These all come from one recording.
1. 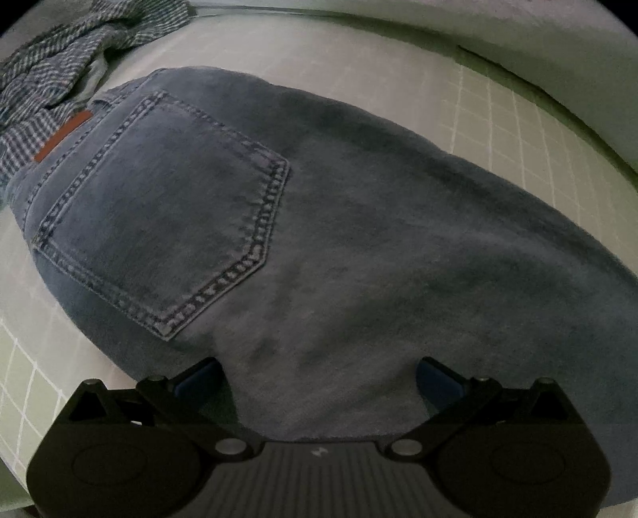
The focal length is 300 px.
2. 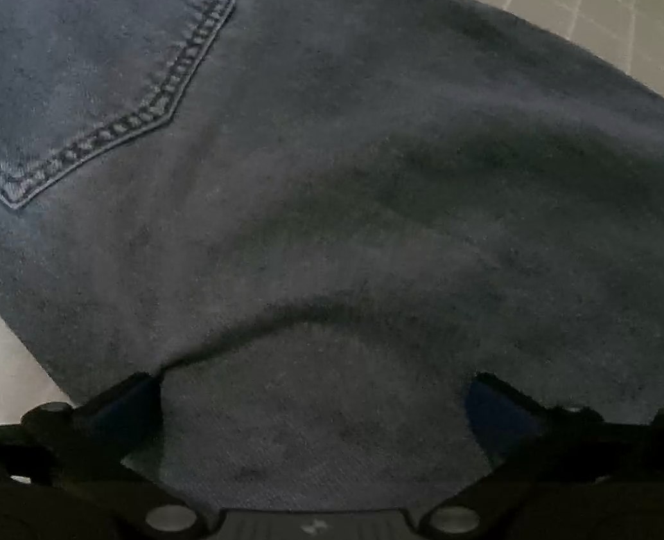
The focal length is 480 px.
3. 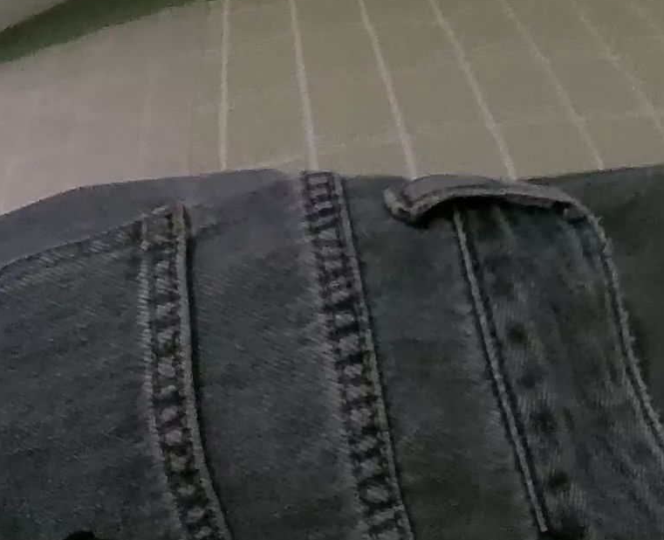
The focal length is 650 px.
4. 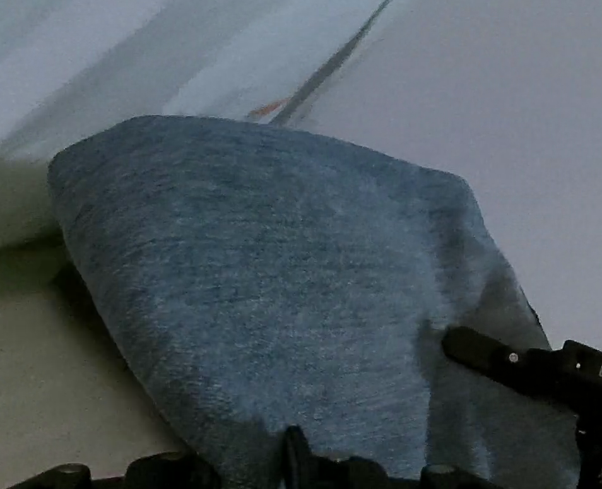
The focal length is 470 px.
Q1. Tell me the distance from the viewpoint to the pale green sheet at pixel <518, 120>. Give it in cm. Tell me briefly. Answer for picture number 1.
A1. It's about 23.7 cm away.

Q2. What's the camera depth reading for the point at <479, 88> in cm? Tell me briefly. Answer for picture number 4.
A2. Close to 50.2 cm.

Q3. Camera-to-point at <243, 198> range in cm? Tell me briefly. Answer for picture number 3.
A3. The depth is 15.8 cm.

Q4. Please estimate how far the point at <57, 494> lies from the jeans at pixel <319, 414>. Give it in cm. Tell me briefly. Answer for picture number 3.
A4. The distance is about 6.0 cm.

